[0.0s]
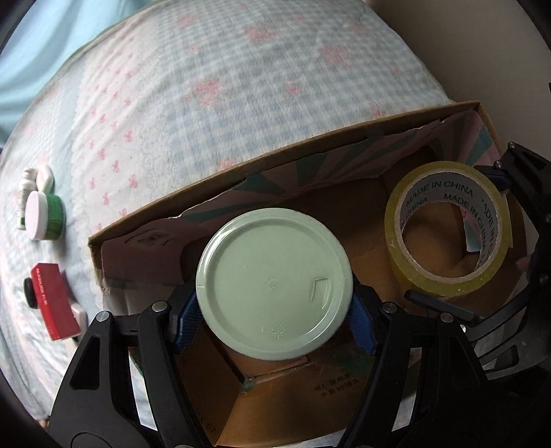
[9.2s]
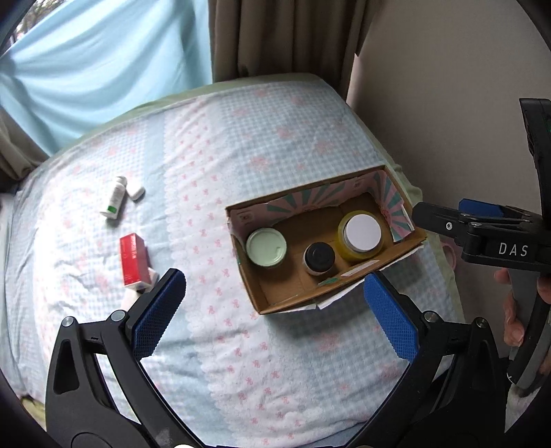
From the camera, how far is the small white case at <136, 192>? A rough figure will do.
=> 17 in
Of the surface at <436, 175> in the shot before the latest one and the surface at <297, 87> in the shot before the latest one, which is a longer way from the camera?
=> the surface at <297, 87> in the shot before the latest one
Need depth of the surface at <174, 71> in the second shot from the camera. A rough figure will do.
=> 29 in
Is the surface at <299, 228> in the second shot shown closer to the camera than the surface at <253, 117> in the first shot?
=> no
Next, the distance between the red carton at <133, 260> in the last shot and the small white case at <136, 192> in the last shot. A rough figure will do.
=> 7 in
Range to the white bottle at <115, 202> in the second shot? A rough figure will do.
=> 16 in
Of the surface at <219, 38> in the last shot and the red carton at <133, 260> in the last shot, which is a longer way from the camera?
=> the surface at <219, 38> in the last shot
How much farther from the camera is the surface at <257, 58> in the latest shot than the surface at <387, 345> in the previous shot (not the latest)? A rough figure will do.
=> 24 in
